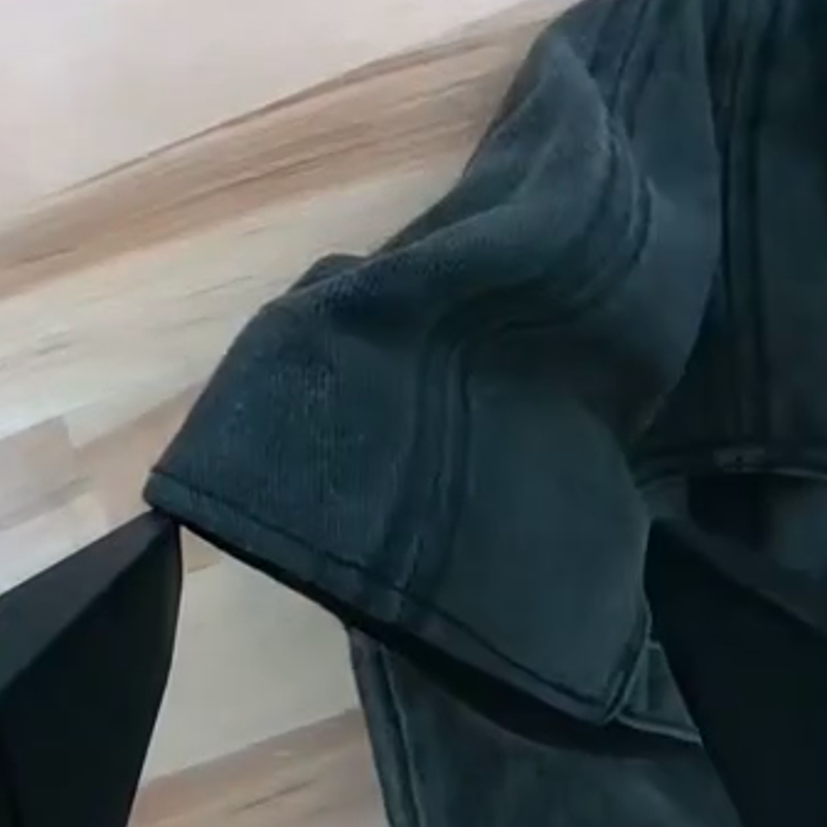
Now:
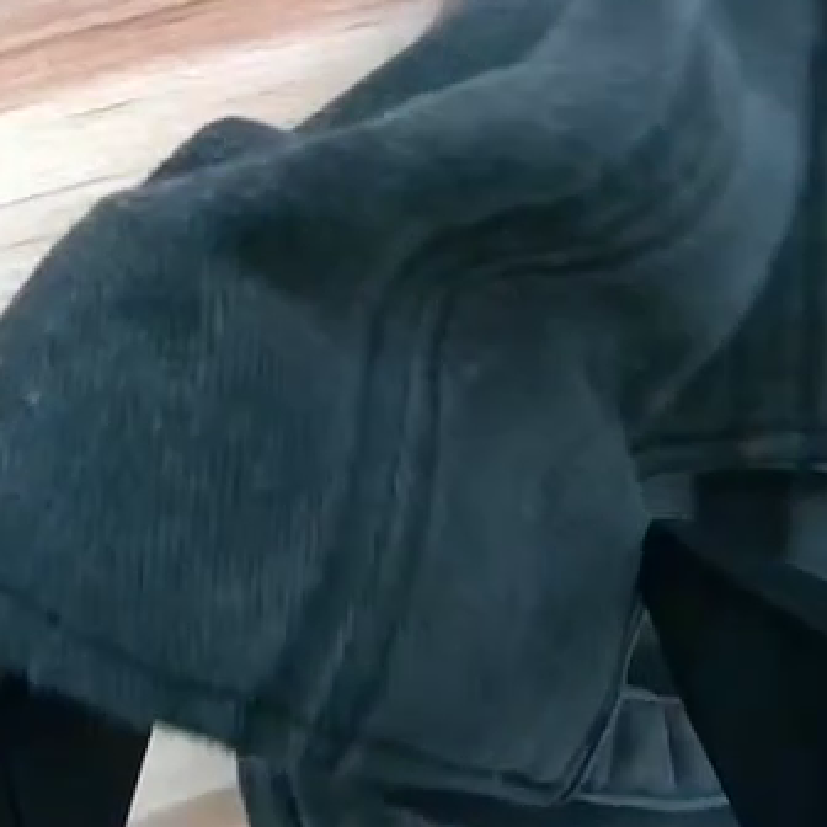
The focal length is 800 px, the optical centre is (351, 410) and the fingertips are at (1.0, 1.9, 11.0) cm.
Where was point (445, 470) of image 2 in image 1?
[476, 446]
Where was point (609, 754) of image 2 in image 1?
[644, 689]
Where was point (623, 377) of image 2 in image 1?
[612, 404]
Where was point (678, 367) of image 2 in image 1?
[650, 396]
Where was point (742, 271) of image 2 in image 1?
[677, 324]
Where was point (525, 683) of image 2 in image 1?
[562, 607]
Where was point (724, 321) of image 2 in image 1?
[674, 360]
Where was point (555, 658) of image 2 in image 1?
[585, 595]
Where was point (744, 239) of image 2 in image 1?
[672, 301]
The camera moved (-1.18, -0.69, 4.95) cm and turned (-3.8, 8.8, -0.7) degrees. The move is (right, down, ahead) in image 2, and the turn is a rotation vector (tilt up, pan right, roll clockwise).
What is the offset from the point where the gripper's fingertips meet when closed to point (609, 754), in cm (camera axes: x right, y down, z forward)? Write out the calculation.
Same point in image 1: (644, 689)
Lens distortion: small
Without the rotation = (644, 689) rotated by (3.8, -8.8, 0.7) degrees = (504, 623)
Shift in y = 623 - 754 = -131 px
Pixels from centre = 623 - 410 = 213 px
Depth = (focal length * move down - pixels from centre * move ahead) / shift = (800 * (-0.69) - 213 * 4.95) / (-131) = (-552 - 1054.35) / (-131) = -1606.35 / (-131) = 12.3 cm
Right of the camera = (x - centre x) * depth / focal length = (609 - 351) * 12.3 / 800 = 4.0 cm
Down from the camera = (y - centre y) * depth / focal length = (754 - 410) * 12.3 / 800 = 5.3 cm
From the fingertips = (right, down, depth) - fingertips = (4.0, 5.3, 12.3) - (1.0, 1.9, 11.0) = (3.0, 3.4, 1.3) cm
Between the fingers? no
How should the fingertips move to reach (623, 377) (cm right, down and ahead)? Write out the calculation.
Same point in image 1: (612, 404)
Lens distortion: small
Without the rotation = (612, 404) rotated by (3.8, -8.8, 0.7) degrees = (482, 354)
Shift in x = 482 - 623 = -141 px
Pixels from centre = 482 - 351 = 131 px
Depth = (focal length * move right - pixels from centre * move ahead) / shift = (800 * (-1.18) - 131 * 4.95) / (-141) = (-944 - 648.45) / (-141) = -1592.45 / (-141) = 11.3 cm
Right of the camera = (x - centre x) * depth / focal length = (623 - 351) * 11.3 / 800 = 3.8 cm
Down from the camera = (y - centre y) * depth / focal length = (377 - 410) * 11.3 / 800 = -0.5 cm
From the fingertips = (right, down, depth) - fingertips = (3.8, -0.5, 11.3) - (1.0, 1.9, 11.0) = (2.8, -2.4, 0.3) cm
Between the fingers? no
